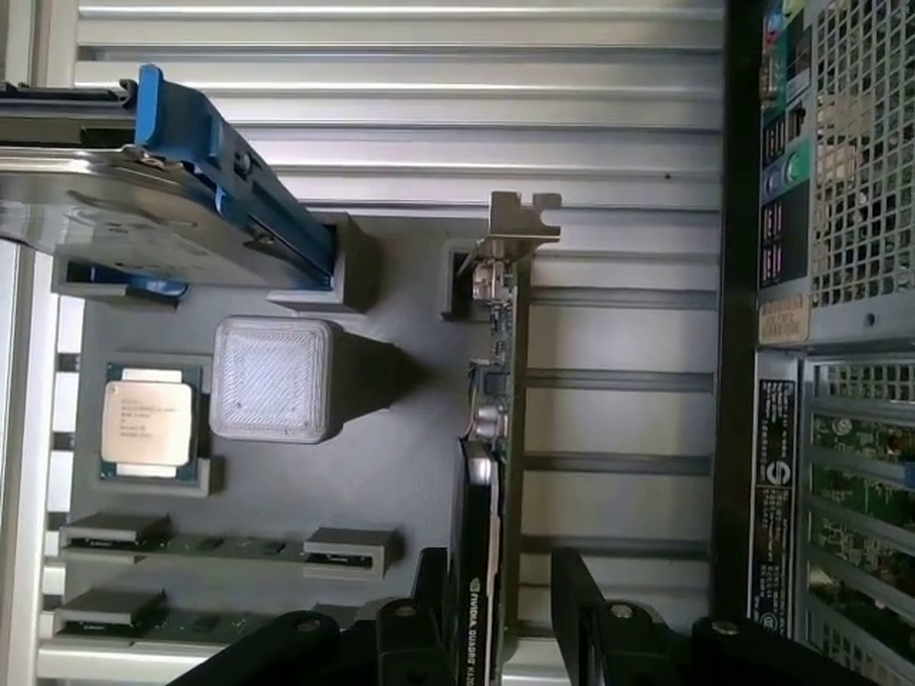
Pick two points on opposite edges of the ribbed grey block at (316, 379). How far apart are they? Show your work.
Actual size ≈ 2.8 cm
Opposite edges: (312, 443), (320, 319)
Size in pixels = √((320 − 312)² + (443 − 319)²) = 124 px
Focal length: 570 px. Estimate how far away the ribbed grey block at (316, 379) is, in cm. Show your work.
Depth = focal length × actual size ÷ size in pixels = 570 × 2.8 ÷ 124 = 12.9 cm
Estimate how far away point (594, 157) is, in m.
0.28
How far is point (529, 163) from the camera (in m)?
0.28
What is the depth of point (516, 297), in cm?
18.7
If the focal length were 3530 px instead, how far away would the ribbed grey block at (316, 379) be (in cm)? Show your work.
Depth = focal length × actual size ÷ size in pixels = 3530 × 2.8 ÷ 124 = 79.7 cm
